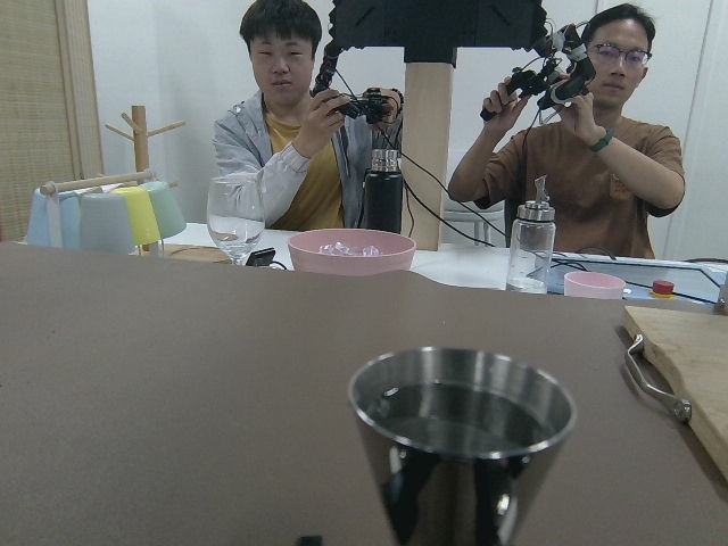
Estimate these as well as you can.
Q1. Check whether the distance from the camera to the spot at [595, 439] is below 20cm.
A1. no

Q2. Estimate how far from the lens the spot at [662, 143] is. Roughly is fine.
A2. I'd say 131cm.

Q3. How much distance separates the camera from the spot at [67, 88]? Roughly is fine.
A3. 178cm, roughly.

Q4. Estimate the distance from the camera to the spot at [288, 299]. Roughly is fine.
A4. I'd estimate 52cm.

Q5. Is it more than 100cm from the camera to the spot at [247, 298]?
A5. no

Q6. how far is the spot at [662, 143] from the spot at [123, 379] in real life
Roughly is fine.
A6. I'd say 137cm.

